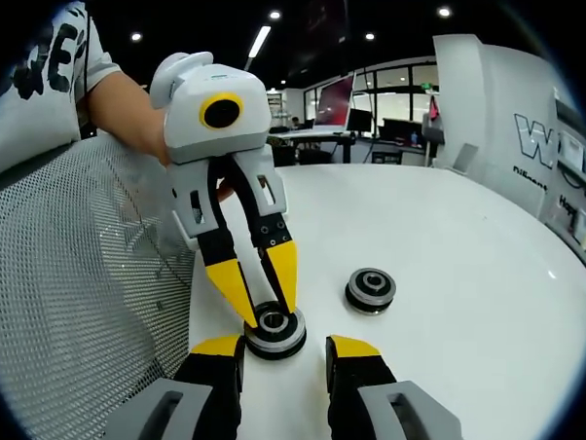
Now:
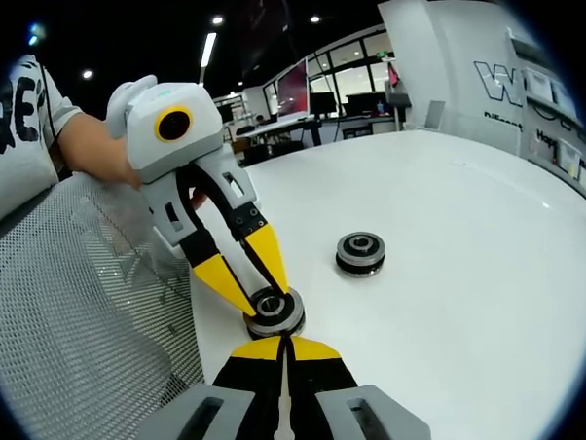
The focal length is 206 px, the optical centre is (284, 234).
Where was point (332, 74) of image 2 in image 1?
[374, 94]
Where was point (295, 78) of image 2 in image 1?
[339, 90]
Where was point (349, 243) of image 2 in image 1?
[363, 278]
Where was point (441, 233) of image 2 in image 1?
[449, 285]
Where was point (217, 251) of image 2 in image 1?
[234, 256]
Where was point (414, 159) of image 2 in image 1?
[438, 201]
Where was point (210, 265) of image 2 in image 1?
[224, 268]
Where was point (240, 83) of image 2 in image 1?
[283, 81]
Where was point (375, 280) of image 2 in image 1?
[378, 321]
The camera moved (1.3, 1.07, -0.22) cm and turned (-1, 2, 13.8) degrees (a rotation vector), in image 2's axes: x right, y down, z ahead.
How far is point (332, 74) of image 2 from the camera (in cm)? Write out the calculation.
Match in image 1: (374, 94)
Lens distortion: too large to triangulate
Depth ≈ 314.2 cm
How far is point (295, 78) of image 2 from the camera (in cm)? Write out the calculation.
Match in image 1: (339, 90)
Lens distortion: too large to triangulate
Depth ≈ 63.8 cm
